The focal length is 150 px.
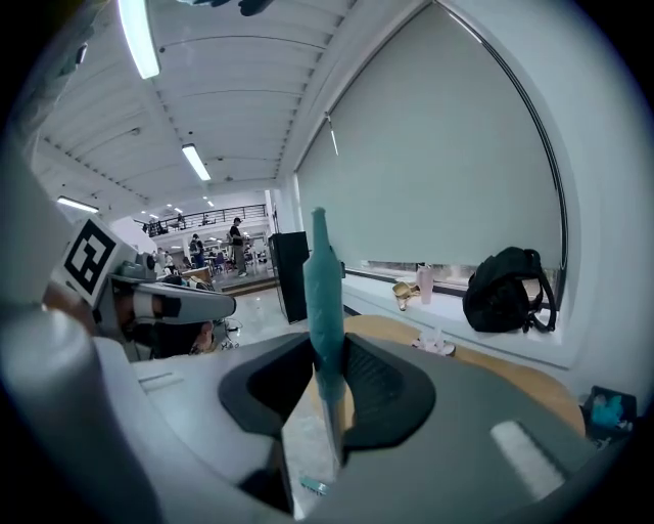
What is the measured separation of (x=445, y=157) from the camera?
2.261 feet

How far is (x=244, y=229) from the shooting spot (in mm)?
4819

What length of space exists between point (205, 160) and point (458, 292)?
4.102m

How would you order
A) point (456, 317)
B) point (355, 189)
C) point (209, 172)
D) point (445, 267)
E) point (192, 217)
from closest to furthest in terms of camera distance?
point (456, 317) < point (445, 267) < point (355, 189) < point (209, 172) < point (192, 217)

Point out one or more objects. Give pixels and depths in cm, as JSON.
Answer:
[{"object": "teal handle", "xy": [323, 298], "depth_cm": 8.8}]

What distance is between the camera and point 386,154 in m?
1.054

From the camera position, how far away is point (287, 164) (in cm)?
290.9

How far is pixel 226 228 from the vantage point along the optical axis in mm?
4612

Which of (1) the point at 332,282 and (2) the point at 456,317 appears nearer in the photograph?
(1) the point at 332,282

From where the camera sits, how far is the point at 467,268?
845 millimetres

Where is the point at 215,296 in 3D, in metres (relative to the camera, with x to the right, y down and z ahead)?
(-0.123, 0.038, 0.141)

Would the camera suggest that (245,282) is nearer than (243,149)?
No

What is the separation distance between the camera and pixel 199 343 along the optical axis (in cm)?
14.6

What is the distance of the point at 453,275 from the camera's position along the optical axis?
0.951m

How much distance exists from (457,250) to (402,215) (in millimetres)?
474

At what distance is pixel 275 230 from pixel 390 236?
4.205 meters

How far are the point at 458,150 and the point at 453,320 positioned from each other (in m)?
0.936

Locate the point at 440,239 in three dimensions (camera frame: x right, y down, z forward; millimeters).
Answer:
(706, -130, 856)
